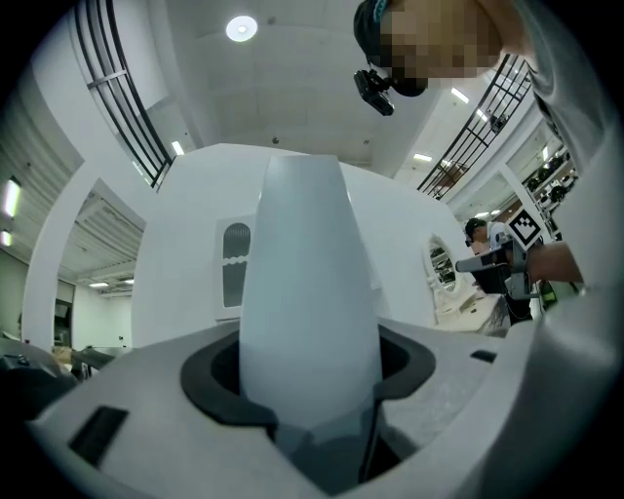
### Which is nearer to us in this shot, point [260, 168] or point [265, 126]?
Point [260, 168].

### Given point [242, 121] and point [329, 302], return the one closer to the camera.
Point [329, 302].

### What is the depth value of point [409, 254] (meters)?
1.28 m.

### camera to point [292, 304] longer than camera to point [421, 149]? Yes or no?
No.

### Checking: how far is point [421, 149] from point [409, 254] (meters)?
5.28 m.

